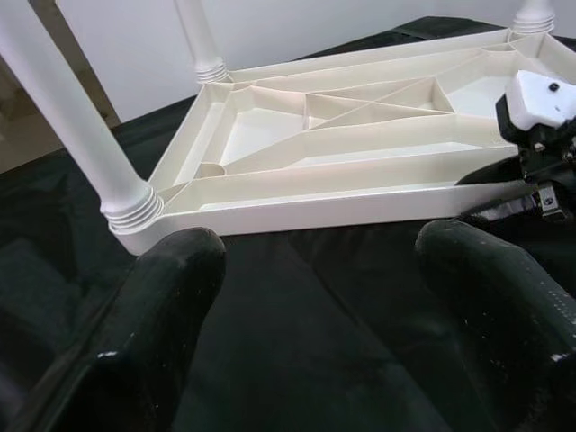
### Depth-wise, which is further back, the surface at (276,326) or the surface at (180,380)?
The surface at (276,326).

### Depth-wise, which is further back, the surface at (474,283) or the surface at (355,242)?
The surface at (355,242).

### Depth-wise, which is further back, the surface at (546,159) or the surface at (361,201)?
The surface at (361,201).

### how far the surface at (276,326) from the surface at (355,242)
0.088 m.

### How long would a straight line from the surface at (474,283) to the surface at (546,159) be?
0.173 m.

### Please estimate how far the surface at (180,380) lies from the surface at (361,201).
0.224 m.

